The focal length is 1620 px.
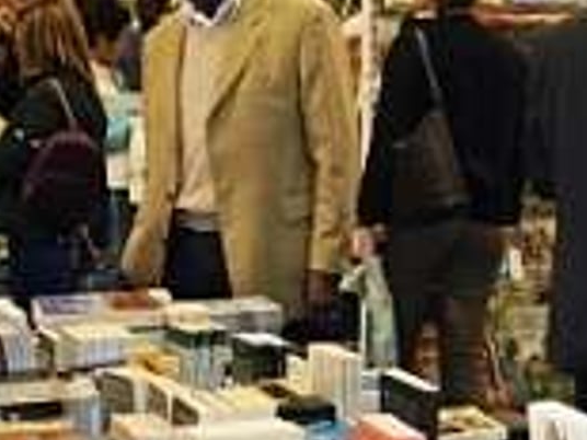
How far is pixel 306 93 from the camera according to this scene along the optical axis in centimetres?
379

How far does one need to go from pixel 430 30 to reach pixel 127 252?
105cm

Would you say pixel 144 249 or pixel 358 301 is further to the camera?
pixel 358 301

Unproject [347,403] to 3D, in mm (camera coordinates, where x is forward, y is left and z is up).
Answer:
(2262, -76, -256)

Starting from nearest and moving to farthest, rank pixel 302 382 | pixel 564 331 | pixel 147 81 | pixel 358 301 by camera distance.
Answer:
pixel 302 382
pixel 564 331
pixel 147 81
pixel 358 301

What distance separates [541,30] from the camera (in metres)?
4.95

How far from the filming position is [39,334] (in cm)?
286

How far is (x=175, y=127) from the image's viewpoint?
3.90m

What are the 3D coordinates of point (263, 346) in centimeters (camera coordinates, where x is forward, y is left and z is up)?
(255, 5, -20)

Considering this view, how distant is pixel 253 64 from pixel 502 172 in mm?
1012

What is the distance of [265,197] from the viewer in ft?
12.3

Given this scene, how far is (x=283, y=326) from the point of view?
366cm

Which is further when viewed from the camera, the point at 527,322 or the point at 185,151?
the point at 527,322

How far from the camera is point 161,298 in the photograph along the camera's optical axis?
10.7 ft

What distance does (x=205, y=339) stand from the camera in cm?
265

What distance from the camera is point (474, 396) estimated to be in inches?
183

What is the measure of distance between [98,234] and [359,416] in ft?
11.4

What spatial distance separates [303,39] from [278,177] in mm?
325

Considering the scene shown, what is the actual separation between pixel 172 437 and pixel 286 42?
1849mm

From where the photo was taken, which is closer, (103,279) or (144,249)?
(144,249)

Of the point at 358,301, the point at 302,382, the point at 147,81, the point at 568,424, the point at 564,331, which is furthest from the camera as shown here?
the point at 358,301

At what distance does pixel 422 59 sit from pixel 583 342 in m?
1.29

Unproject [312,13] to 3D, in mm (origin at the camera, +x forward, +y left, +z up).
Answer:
(3756, -44, 477)
